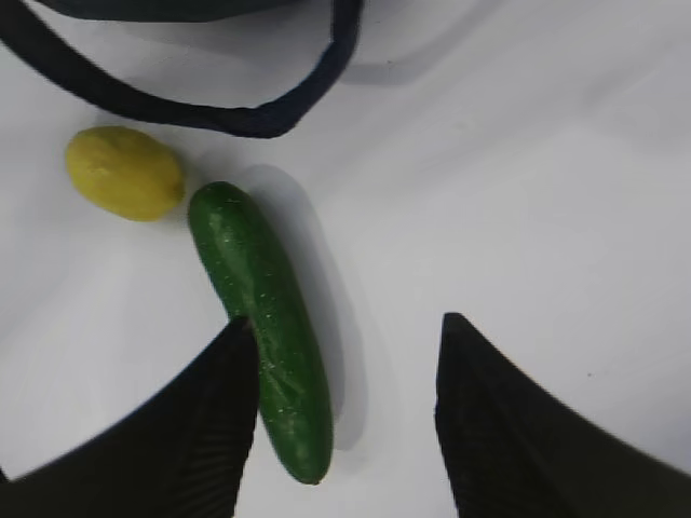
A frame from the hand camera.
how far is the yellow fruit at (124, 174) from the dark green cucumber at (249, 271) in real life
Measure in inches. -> roughly 3.6 in
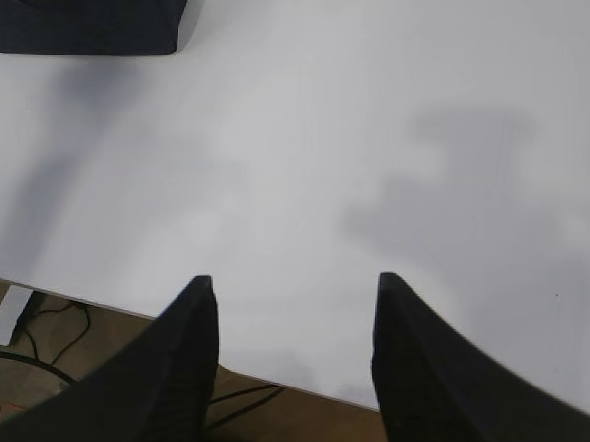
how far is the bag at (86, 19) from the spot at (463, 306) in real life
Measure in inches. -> roughly 17.6 in
